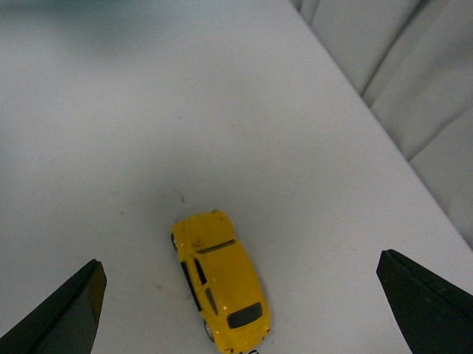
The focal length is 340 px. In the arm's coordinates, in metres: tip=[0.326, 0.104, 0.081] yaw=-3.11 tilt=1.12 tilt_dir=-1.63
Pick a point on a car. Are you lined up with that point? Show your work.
Car: at (222, 280)
Where the gripper would land if it went straight down: (164, 345)
Offset right in the picture: about 0.032 m
Offset up in the picture: about 0.035 m
Picture right, in the arm's axes = (cos(yaw), sin(yaw)) = (cos(-3.11), sin(-3.11)) = (-1.000, -0.032)
Picture up, in the arm's axes = (-sin(yaw), cos(yaw)) = (0.032, -1.000)
Move = offset right * picture right + offset up * picture up = 0.032 * (-1.000, -0.032) + 0.035 * (0.032, -1.000) = (-0.031, -0.036) m
Target = tip + move = (0.326, 0.104) + (-0.031, -0.036) = (0.295, 0.068) m
Distance to move = sqrt((-0.031)^2 + (-0.036)^2) = 0.048 m
Lined up (within 0.02 m)? 0.048 >= 0.02, so no
